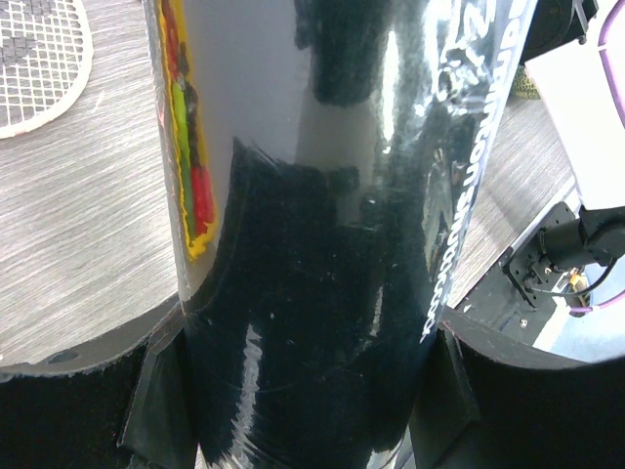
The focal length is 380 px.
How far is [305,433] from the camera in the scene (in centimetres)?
8.2

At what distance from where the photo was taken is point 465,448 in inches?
2.96

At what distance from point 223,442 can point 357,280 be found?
2.39 inches

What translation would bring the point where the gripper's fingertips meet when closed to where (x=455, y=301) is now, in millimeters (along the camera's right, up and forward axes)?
(171, -58, 302)

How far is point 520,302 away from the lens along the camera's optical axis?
0.49m

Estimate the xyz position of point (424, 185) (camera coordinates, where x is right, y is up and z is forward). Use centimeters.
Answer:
(1.7, 0.8, 6.0)

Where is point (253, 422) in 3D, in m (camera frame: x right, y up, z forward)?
(-0.013, -0.041, 0.084)

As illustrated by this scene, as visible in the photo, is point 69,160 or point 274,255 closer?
point 274,255

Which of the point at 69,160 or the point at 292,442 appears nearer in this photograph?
the point at 292,442

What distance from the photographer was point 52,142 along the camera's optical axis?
315 mm

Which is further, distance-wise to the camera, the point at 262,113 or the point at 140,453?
the point at 140,453

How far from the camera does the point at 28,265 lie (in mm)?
284

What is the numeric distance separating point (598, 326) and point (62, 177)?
691 millimetres

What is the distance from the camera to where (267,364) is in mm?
74

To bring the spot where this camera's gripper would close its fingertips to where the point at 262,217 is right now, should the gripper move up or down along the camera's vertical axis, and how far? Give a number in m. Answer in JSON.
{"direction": "up", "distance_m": 0.021}

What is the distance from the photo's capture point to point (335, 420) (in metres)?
0.08

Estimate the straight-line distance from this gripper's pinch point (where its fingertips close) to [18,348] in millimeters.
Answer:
243

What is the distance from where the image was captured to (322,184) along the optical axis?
0.187ft

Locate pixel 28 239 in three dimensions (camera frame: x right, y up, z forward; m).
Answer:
(-0.217, -0.002, 0.288)

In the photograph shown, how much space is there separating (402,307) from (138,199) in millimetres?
313

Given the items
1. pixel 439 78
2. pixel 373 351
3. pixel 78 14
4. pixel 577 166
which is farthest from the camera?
pixel 577 166

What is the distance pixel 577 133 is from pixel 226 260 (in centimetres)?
44.5

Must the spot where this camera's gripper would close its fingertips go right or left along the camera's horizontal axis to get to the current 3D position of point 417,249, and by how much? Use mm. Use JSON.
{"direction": "right", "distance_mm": 21}

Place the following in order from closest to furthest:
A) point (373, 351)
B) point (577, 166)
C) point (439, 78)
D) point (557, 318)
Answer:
point (439, 78) → point (373, 351) → point (577, 166) → point (557, 318)

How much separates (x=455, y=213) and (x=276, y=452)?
0.07 m

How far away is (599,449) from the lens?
0.04 m
